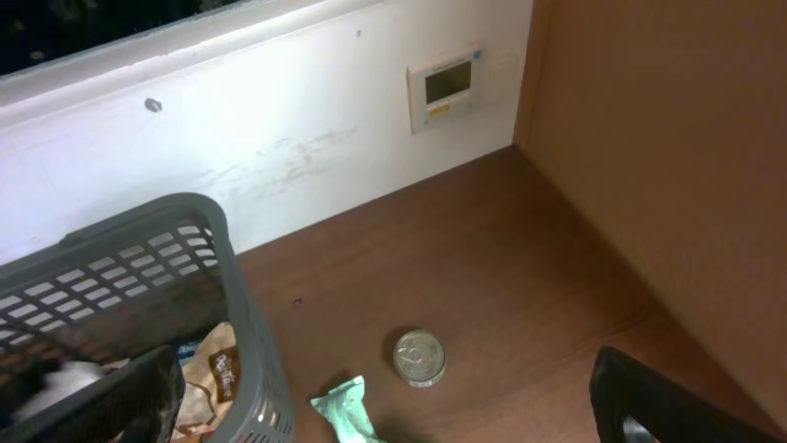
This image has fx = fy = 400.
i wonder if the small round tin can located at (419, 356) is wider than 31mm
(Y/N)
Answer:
Y.
